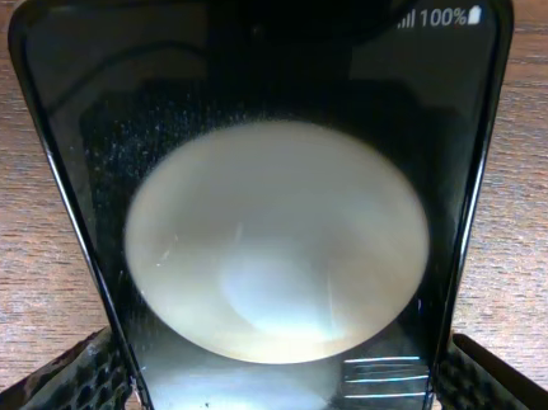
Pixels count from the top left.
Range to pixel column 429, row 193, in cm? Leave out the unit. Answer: 7
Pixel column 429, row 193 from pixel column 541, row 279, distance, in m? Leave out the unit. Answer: 0.10
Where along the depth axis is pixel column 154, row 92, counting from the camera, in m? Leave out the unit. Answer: 0.06
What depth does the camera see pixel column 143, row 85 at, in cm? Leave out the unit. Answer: 6
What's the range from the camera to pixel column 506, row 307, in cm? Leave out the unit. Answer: 14
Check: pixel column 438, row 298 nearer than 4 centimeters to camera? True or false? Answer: False
